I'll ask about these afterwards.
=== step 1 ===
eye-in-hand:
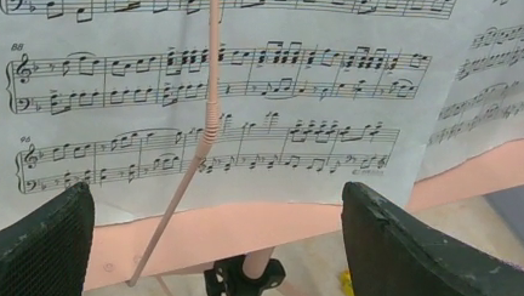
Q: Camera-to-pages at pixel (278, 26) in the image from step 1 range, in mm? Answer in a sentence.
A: That's 203 mm.
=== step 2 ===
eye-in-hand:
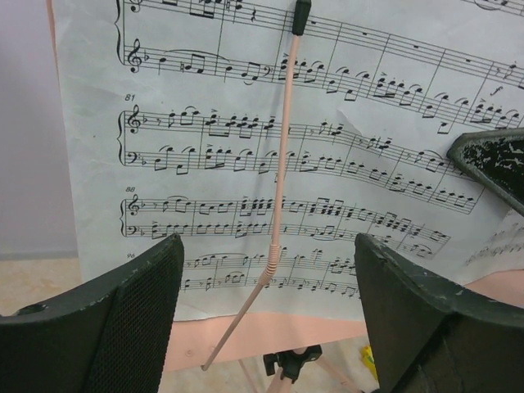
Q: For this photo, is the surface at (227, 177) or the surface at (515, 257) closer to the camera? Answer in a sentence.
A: The surface at (227, 177) is the nearer one.
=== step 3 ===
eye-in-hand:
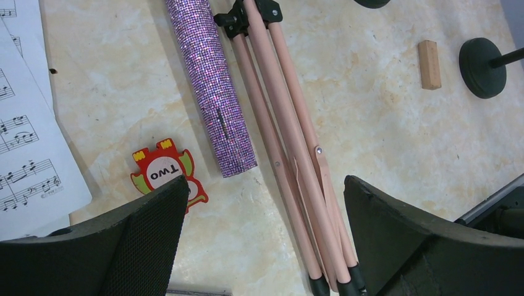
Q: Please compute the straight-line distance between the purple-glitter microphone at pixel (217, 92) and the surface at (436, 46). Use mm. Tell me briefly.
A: About 375 mm.
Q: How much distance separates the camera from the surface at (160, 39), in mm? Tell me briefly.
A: 270 mm or so.
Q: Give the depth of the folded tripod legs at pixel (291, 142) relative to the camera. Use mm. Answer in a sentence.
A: It's 260 mm away.
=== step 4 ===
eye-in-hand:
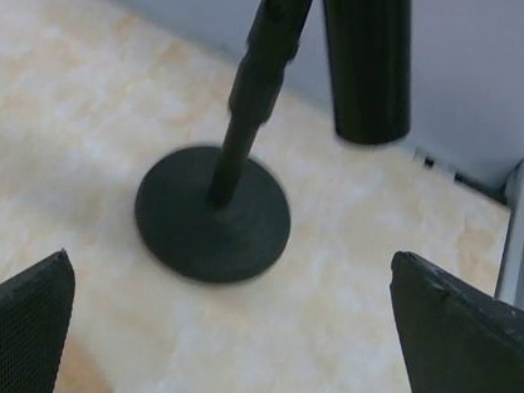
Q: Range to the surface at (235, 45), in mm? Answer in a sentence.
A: The surface at (235, 45) sits about 512 mm away.
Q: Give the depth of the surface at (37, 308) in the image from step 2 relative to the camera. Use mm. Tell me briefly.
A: Approximately 74 mm.
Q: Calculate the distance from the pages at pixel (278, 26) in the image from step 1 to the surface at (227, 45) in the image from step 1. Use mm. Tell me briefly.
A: Close to 21 mm.
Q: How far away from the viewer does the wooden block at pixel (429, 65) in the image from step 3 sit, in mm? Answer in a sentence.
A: Its depth is about 407 mm.
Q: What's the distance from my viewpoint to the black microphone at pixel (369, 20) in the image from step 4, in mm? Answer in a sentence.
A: Its depth is about 210 mm.
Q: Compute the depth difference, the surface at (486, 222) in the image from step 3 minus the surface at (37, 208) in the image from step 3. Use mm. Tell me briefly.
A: Around 204 mm deeper.
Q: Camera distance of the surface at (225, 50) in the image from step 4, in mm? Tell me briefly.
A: 498 mm.
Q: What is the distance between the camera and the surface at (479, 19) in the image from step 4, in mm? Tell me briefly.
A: Roughly 438 mm from the viewpoint.
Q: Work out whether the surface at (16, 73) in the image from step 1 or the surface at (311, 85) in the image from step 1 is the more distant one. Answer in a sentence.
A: The surface at (311, 85) in the image from step 1 sits farther back.
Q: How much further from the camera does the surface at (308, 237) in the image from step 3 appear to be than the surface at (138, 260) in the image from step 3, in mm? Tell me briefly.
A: Something like 196 mm.
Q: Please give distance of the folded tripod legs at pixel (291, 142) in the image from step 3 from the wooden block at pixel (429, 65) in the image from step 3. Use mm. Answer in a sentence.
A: They're about 297 mm apart.
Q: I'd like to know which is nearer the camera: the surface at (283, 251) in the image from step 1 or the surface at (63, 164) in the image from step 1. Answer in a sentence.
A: It's the surface at (63, 164) in the image from step 1.
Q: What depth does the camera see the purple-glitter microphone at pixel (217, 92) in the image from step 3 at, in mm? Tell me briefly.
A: Close to 247 mm.
